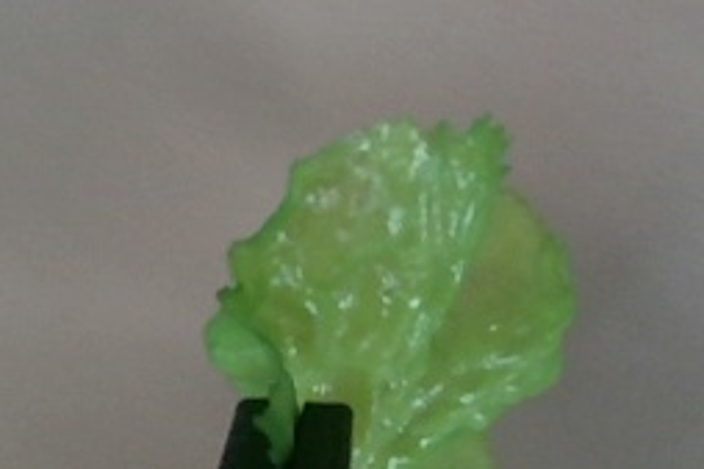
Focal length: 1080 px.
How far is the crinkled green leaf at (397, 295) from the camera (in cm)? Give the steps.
Physical size ≈ 5.5 cm
Endpoints: (275, 214), (543, 392)
Apparent size = √((543 - 275)² + (392 - 214)²) = 322 px
Distance = focal length · physical size / apparent size = 1080 · 5.5 / 322 = 18.4 cm
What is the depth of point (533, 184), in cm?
35.7
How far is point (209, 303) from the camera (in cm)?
36.1
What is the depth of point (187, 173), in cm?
35.5
